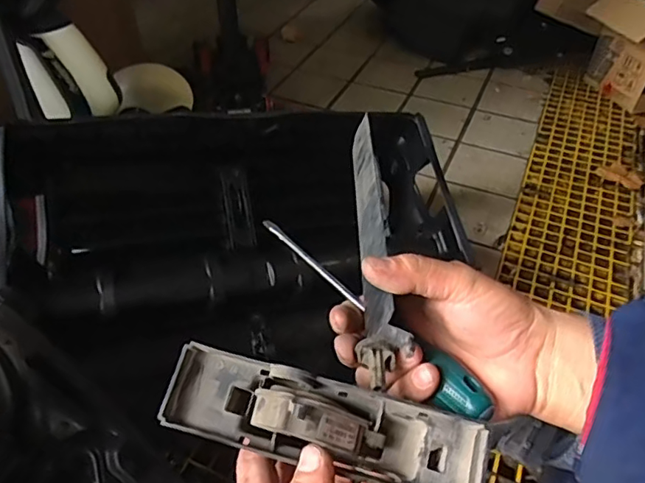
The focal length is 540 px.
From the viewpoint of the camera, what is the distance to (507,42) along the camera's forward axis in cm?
212.2

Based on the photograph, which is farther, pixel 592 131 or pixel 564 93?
pixel 564 93

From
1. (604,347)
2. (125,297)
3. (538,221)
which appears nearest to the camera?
(604,347)

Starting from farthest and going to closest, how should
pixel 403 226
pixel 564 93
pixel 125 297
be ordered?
pixel 564 93
pixel 403 226
pixel 125 297

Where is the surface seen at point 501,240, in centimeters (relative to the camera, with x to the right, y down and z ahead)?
(44.1, -0.3, 134.1)

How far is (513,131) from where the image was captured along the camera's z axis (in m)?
1.74

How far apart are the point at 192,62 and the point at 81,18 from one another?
573mm

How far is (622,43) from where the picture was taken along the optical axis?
5.687 feet

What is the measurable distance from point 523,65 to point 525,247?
1.02 meters

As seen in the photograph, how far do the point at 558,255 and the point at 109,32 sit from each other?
4.335ft

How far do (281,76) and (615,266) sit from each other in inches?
48.55

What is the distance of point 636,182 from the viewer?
4.975 ft

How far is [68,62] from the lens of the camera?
1.04 meters

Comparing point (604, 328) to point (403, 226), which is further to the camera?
point (403, 226)

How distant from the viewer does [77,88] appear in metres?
1.07

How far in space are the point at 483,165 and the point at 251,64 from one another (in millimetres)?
800

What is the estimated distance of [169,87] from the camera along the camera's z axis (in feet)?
4.48

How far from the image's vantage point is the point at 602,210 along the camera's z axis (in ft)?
4.67

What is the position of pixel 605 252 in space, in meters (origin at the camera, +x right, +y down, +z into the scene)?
(0.678, 0.027, 1.309)

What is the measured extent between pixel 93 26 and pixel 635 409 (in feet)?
5.08

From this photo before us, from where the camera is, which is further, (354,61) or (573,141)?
(354,61)

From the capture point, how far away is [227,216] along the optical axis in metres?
1.00

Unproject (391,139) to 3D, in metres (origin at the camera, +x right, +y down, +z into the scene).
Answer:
(0.155, -0.228, 1.209)
